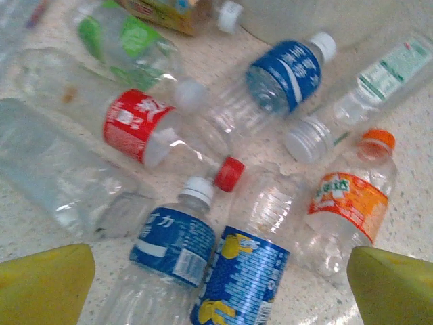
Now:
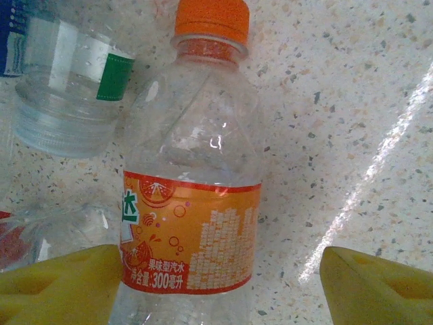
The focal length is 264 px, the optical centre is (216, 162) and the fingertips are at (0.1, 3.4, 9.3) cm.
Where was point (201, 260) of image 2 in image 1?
[369, 219]
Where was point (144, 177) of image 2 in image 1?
[355, 177]
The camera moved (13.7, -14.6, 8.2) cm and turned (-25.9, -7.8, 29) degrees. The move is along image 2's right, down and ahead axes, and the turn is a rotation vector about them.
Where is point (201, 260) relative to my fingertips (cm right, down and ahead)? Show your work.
Same point in image 1: (369, 219)
Lens distortion: small
Corrected for the turn = (369, 219) rotated by (25.9, 7.8, -29) degrees = (413, -6)
Disparity in y = -6 - 260 = -266 px
Pixels from centre = -6 - 162 = -168 px
Depth = (focal length × move down - pixels from centre × move ahead) / disparity = (264 × (-14.6) - (-168) × 8.2) / (-266) = (-3854.4 - (-1377.6)) / (-266) = -2476.8 / (-266) = 9.3 cm
Right of the camera = (x - centre x) × depth / focal length = (201 - 216) × 9.3 / 264 = -0.5 cm
Down from the camera = (y - centre y) × depth / focal length = (260 - 162) × 9.3 / 264 = 3.5 cm
Offset = (right, down, depth) - fingertips = (-0.5, 3.5, 9.3) - (0.1, 3.4, 9.3) = (-0.6, 0.1, 0.0) cm
Would closing now pinch that exact spot? yes
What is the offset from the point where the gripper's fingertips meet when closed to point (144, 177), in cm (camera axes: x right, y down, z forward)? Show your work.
Same point in image 1: (355, 177)
Lens distortion: small
Corrected for the turn = (355, 177) rotated by (25.9, 7.8, -29) degrees = (383, -50)
Disparity in x = 383 - 144 = 239 px
Pixels from centre = 383 - 216 = 167 px
Depth = (focal length × move right - pixels from centre × move ahead) / disparity = (264 × 13.7 - 167 × 8.2) / 239 = (3616.8 - 1369.4) / 239 = 2247.4 / 239 = 9.4 cm
Right of the camera = (x - centre x) × depth / focal length = (144 - 216) × 9.4 / 264 = -2.6 cm
Down from the camera = (y - centre y) × depth / focal length = (177 - 162) × 9.4 / 264 = 0.5 cm
Offset = (right, down, depth) - fingertips = (-2.6, 0.5, 9.4) - (0.1, 3.4, 9.3) = (-2.7, -2.9, 0.1) cm
Would closing now pinch that exact spot? no
